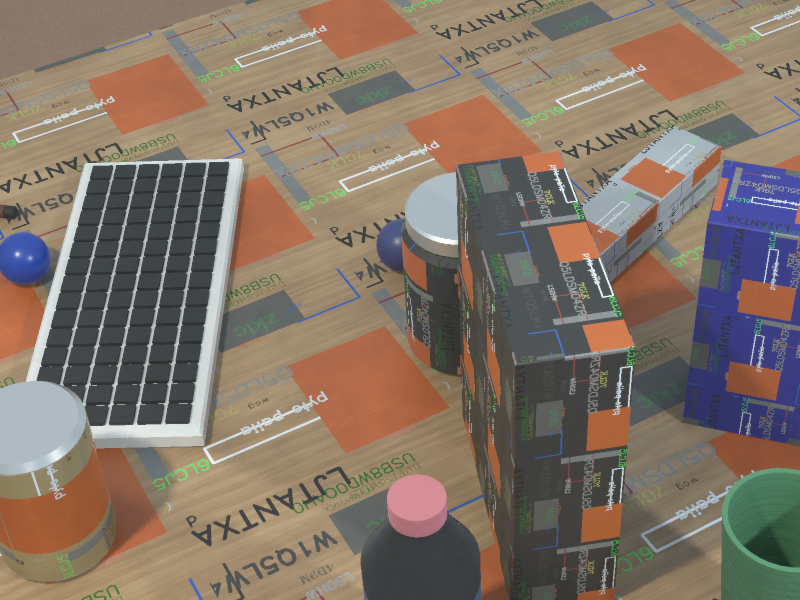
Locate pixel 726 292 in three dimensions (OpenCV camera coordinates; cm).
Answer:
(19.9, -0.5, 90.0)

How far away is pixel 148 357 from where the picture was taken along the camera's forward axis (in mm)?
1038

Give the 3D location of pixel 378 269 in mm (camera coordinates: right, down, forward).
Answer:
(-16, -23, 1116)

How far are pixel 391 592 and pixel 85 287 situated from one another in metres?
0.439

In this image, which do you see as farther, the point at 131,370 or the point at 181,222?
the point at 181,222

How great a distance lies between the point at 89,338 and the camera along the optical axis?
41.38 inches

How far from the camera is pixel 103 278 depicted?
43.21 inches

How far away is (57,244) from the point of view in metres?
1.155

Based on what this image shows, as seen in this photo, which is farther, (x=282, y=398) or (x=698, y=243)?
(x=698, y=243)

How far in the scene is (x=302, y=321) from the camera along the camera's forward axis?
3.537 feet

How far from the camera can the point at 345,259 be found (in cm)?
112.6

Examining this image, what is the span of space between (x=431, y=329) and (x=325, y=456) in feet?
0.367

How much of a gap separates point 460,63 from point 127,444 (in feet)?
1.648

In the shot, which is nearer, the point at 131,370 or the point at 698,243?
the point at 131,370

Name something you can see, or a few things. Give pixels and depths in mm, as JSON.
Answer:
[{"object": "keyboard", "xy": [142, 298], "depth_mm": 1079}, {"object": "box", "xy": [542, 377], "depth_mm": 745}]

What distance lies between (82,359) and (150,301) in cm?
7.0

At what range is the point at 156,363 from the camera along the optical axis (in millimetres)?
1033

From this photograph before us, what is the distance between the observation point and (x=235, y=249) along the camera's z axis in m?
1.141
